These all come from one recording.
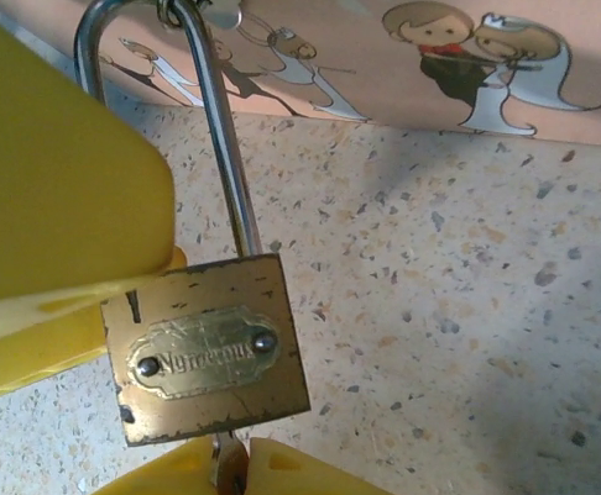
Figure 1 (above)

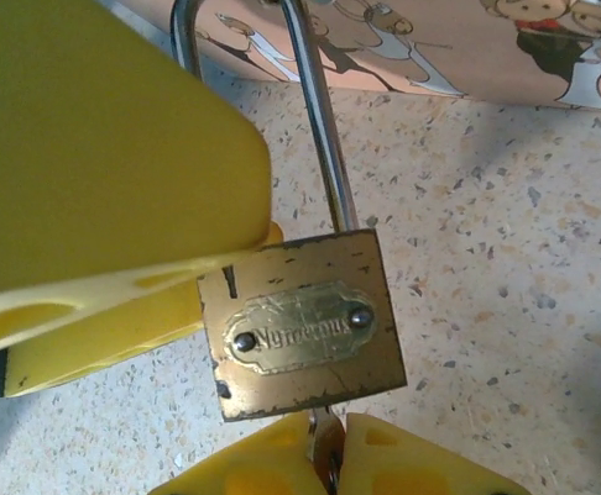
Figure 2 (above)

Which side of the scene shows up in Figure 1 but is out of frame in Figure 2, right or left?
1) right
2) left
1
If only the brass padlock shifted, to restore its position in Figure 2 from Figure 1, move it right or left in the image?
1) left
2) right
2
